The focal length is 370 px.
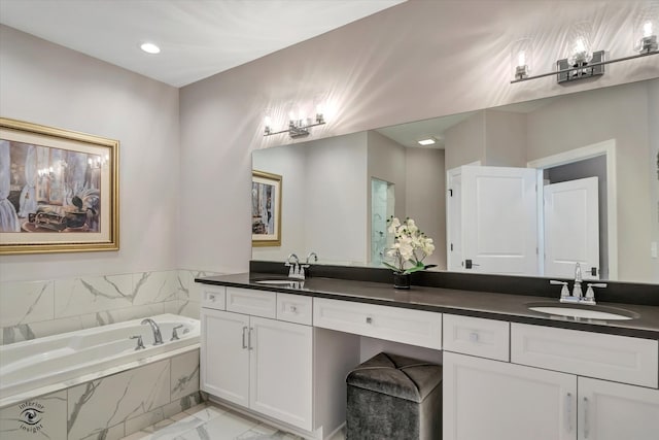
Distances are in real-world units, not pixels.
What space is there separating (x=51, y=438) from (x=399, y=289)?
6.74ft

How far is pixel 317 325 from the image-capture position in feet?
6.77

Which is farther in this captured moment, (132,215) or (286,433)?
(132,215)

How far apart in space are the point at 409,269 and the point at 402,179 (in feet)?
1.92

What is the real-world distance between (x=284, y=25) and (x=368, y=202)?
4.55 ft

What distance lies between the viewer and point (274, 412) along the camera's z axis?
2.23 m

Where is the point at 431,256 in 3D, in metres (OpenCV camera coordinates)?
(0.62, 0.22, 2.23)

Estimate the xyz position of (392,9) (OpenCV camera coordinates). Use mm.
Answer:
(412, -1368, 2404)

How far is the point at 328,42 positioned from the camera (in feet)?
8.92

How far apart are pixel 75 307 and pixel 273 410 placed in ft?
5.99

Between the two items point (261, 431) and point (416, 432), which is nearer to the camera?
point (416, 432)

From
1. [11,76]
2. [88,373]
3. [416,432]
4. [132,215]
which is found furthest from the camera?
[132,215]

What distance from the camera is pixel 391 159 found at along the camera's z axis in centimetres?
243

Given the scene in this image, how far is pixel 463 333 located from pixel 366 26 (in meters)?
2.07

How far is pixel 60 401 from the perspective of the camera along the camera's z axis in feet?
6.63

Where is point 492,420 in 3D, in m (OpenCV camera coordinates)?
(0.67, 0.83, 1.52)

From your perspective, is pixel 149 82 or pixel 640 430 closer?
pixel 640 430

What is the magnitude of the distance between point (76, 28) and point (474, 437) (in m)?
3.46

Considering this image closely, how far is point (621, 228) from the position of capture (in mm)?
1710

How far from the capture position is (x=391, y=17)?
7.92 ft

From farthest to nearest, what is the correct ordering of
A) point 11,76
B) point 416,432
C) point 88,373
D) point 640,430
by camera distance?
point 11,76, point 88,373, point 416,432, point 640,430

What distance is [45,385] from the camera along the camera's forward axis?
2012 mm

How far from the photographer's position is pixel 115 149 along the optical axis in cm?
317
